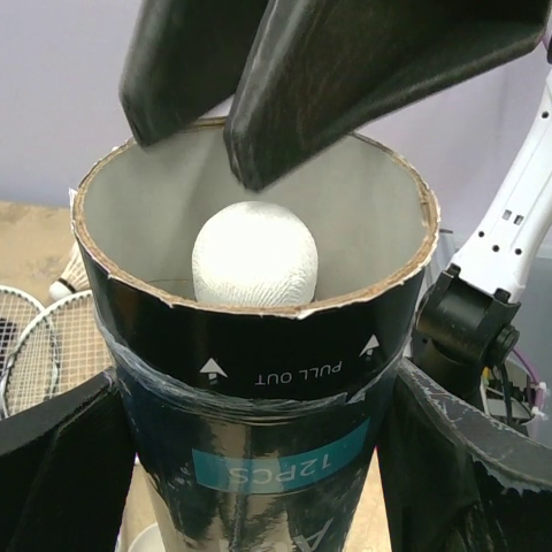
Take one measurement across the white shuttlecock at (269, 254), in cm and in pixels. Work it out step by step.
Real span ≈ 2.4 cm
Opposite edges: (192, 254), (316, 254)
Apparent span = 316 - 192 = 124 px
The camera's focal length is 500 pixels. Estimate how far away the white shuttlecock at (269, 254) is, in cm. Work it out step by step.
Distance = focal length · real span / apparent span = 500 · 2.4 / 124 = 9.7 cm
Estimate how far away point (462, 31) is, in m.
0.10
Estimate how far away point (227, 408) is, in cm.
8.0
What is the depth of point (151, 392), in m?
0.08
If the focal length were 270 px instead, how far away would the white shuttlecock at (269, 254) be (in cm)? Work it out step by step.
Distance = focal length · real span / apparent span = 270 · 2.4 / 124 = 5.2 cm
